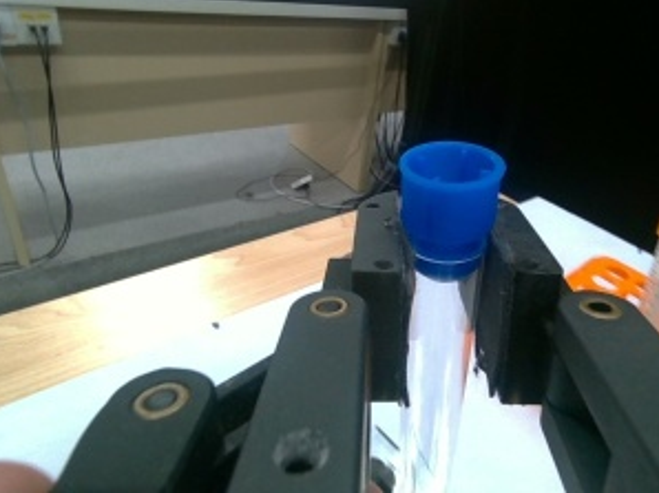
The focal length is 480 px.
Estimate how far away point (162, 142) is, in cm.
214.9
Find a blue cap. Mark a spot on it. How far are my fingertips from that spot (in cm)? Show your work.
Where the fingertips would meet: pixel (427, 236), depth ≈ 11.2 cm
Blue cap: pixel (452, 169), depth ≈ 9.8 cm
Forward = object depth − fingertip depth = 9.8 − 11.2 = -1.4 cm
Right of the fingertips ≈ 0.4 cm
Down from the fingertips ≈ -1.4 cm
Distance = √(forward² + right² + down²) = √((-1.4)² + 0.4² + (-1.4)²) = 2.0 cm
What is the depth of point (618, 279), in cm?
34.7
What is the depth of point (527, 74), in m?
1.250
